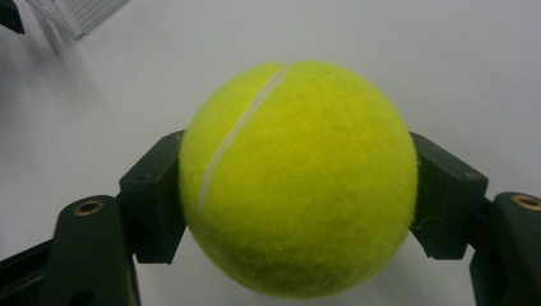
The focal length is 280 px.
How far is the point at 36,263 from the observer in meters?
0.062

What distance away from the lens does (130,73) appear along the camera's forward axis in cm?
23.2

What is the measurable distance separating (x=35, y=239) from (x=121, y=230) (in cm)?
19.3

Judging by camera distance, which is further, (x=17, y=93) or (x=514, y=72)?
(x=17, y=93)

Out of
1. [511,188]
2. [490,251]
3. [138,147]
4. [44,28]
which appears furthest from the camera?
[44,28]

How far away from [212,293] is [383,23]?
198 mm

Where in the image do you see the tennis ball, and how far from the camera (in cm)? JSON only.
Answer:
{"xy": [296, 179], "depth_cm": 6.4}

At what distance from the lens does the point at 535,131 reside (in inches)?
5.45

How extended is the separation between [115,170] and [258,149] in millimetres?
173

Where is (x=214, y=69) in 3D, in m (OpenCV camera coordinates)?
(-0.041, -0.062, 0.208)

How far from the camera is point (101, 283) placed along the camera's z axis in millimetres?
50

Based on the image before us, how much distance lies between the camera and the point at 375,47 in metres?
0.179

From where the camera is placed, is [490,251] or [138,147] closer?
[490,251]

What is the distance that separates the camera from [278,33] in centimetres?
20.4

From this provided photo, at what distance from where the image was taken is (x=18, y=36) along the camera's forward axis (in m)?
0.300

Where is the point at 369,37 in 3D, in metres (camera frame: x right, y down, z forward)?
(0.066, -0.077, 0.183)

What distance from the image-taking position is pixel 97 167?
20.4 centimetres

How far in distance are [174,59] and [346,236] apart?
0.208m
